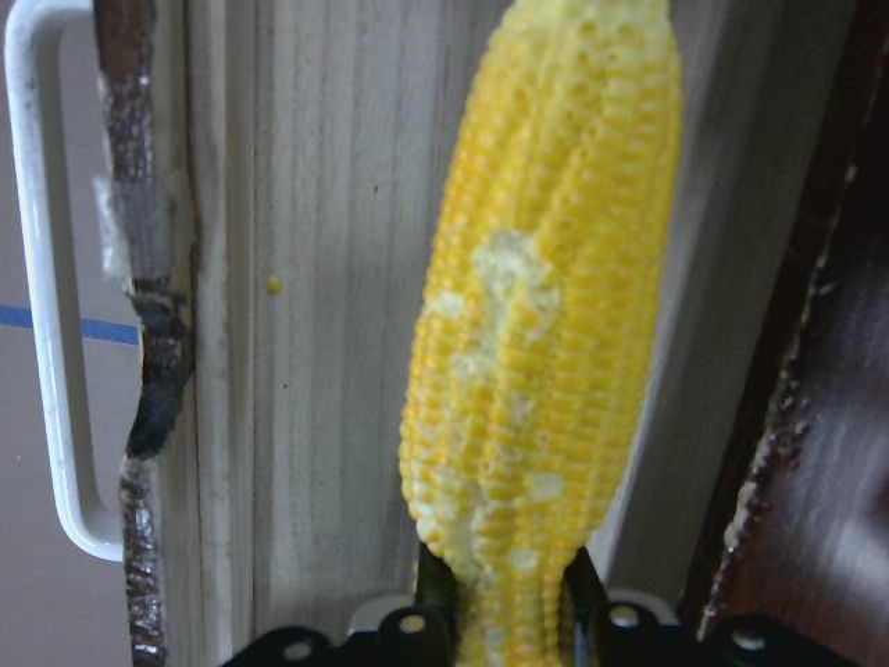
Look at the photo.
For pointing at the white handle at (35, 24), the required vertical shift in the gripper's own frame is up.
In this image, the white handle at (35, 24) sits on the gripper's left.
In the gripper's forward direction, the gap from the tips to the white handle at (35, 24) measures 0.6cm.
